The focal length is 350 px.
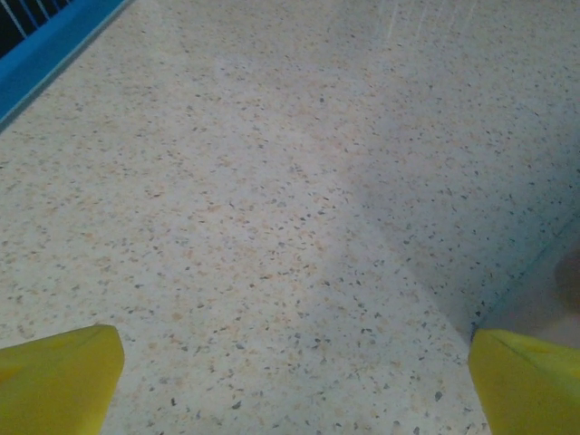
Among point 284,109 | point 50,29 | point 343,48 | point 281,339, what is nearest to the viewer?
point 281,339

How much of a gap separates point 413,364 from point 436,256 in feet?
0.210

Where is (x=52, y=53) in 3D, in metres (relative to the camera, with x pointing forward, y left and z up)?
(0.328, 0.224, 0.153)

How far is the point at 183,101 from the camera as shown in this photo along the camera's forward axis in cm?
28.0

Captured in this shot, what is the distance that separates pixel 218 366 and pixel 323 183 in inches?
5.00

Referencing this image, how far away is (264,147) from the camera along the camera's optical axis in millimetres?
251

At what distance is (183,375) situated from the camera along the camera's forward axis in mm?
165

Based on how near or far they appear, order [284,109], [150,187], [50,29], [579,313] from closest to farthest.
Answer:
[579,313] < [150,187] < [284,109] < [50,29]

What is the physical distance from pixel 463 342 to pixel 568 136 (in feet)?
0.641

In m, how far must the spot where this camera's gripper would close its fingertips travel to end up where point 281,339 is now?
0.086

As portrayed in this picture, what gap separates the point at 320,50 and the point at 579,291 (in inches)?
11.25

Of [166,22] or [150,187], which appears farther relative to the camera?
[166,22]

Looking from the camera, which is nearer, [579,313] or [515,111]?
[579,313]

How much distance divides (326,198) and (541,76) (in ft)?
0.791

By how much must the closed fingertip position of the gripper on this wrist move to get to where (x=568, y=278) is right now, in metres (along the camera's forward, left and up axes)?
(0.020, -0.089, 0.014)

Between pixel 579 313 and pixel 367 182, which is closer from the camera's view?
pixel 579 313

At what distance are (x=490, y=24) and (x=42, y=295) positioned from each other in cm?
44.7

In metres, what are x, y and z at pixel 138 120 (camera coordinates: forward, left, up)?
(0.266, 0.115, 0.073)

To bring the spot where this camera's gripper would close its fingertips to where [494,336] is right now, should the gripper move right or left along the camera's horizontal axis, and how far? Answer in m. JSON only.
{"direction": "right", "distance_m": 0.047}

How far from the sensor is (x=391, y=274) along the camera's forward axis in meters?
0.196

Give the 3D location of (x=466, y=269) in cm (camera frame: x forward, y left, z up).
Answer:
(19.9, -10.0, -3.0)

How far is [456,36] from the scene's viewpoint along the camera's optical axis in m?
0.343

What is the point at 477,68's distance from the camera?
31.2cm

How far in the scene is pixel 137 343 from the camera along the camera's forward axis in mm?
173

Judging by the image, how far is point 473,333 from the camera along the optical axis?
178 mm

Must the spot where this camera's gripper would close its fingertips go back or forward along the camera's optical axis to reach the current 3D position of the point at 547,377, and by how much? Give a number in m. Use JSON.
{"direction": "back", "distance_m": 0.028}

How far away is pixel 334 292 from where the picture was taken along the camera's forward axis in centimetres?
19.0
